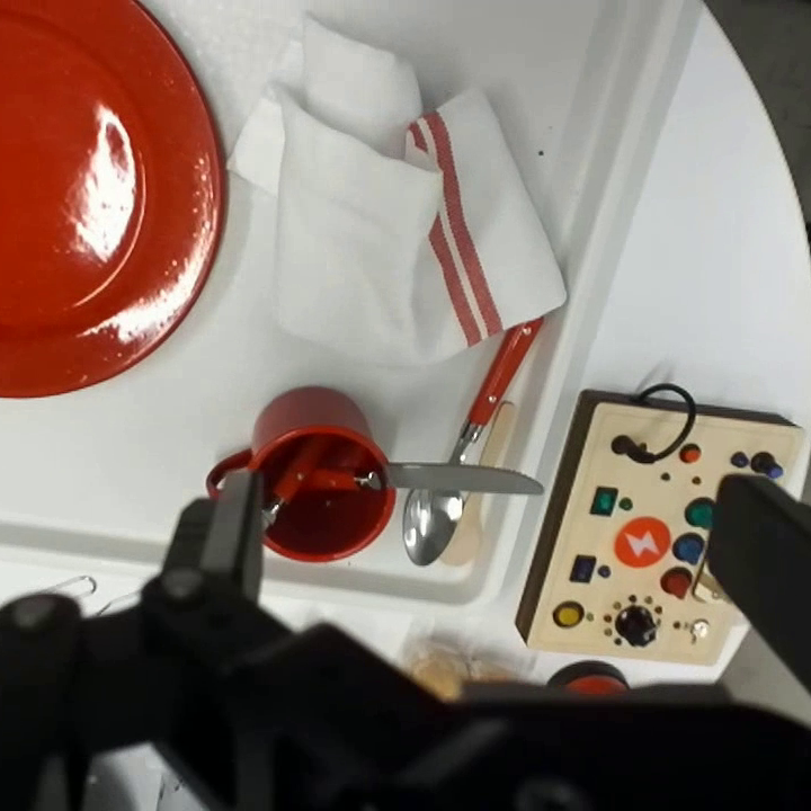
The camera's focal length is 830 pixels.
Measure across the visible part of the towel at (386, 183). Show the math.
Actual span ≈ 13.5 cm
Opposite edges: (277, 230), (502, 135)
Span in the image = √((502 − 277)² + (230 − 135)²) = 244 px
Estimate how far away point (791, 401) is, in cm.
55.8
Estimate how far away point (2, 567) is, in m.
0.584
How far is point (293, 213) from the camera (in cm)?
46.2
